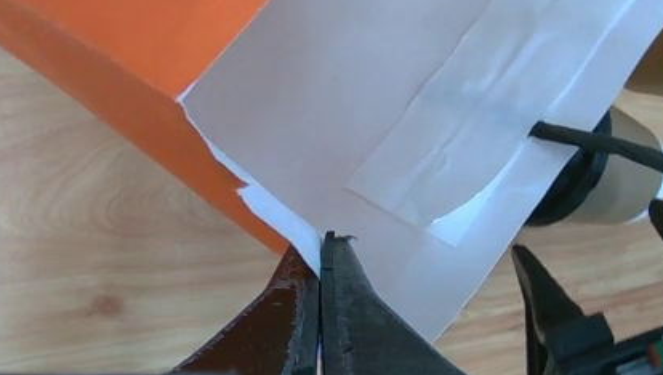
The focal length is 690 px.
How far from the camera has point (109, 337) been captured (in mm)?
356

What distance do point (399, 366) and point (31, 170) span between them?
0.967ft

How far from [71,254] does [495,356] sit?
26.9 cm

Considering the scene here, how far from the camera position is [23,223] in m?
0.334

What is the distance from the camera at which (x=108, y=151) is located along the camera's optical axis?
0.344m

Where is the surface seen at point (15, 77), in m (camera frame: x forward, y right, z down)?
(0.324, -0.150, -0.052)

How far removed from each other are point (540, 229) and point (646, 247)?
0.093 m

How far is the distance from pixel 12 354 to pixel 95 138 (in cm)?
11.3

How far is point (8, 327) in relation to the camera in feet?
1.107

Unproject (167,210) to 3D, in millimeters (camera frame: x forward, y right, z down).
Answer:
(360, -85, 12)

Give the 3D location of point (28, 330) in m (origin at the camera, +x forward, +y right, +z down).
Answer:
(0.341, -0.150, 0.071)

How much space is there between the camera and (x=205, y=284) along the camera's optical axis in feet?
1.219

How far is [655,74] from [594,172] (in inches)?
3.81

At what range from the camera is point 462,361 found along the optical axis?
440 millimetres

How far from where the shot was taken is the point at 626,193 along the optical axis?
385 millimetres

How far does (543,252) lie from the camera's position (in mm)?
454

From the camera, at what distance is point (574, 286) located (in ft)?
1.533

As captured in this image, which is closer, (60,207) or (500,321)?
(60,207)

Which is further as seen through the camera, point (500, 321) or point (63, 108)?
point (500, 321)

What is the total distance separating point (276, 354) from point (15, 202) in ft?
0.939
